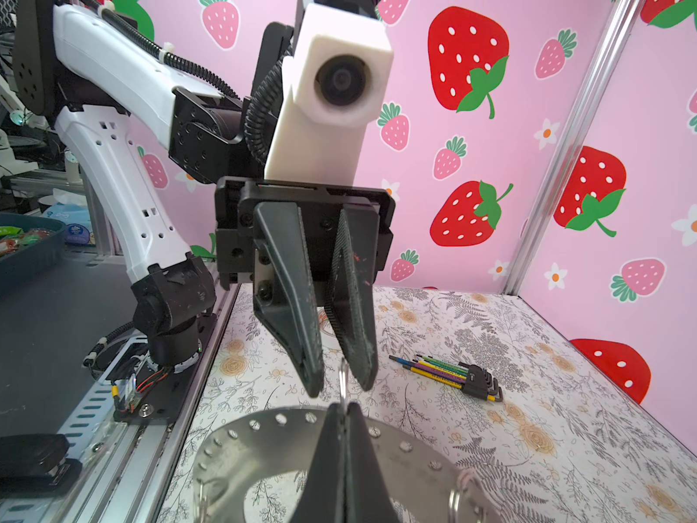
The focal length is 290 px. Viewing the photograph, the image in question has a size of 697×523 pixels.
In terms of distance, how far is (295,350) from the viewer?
122 millimetres

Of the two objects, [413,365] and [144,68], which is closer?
[144,68]

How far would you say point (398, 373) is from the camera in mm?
491

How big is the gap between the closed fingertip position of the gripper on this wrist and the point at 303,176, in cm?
12.0

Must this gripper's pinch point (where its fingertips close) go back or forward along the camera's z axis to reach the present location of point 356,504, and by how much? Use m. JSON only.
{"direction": "back", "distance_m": 0.036}

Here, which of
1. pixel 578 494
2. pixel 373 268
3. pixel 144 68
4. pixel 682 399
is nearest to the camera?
pixel 373 268

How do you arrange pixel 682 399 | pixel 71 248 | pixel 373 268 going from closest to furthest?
pixel 373 268, pixel 682 399, pixel 71 248

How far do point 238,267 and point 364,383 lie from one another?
102mm

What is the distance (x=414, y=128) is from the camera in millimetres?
650

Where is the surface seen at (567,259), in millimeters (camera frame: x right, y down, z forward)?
(516, -6, 695)

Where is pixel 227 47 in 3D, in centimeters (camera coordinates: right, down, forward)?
(-23.4, -38.8, 55.7)

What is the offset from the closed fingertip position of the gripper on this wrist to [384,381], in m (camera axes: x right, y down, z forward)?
(0.058, 0.130, 0.376)

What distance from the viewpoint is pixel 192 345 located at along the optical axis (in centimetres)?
42.2

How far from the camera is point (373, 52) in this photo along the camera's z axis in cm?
10.8

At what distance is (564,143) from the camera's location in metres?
0.692

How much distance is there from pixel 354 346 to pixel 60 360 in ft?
1.652

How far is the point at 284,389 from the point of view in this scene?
0.429 meters

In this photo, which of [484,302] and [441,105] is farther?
[484,302]

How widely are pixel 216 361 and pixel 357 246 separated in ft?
1.327

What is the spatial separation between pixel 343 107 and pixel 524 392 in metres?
0.548

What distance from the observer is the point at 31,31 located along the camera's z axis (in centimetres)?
27.3

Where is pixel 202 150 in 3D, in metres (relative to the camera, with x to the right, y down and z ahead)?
(-0.117, -0.083, 0.232)

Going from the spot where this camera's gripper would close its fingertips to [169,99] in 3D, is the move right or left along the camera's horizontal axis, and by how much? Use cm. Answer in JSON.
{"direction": "left", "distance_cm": 14.8}

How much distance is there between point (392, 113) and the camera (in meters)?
0.632

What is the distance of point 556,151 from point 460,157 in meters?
0.239

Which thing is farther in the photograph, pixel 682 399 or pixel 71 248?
pixel 71 248

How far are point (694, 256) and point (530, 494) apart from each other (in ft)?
1.496
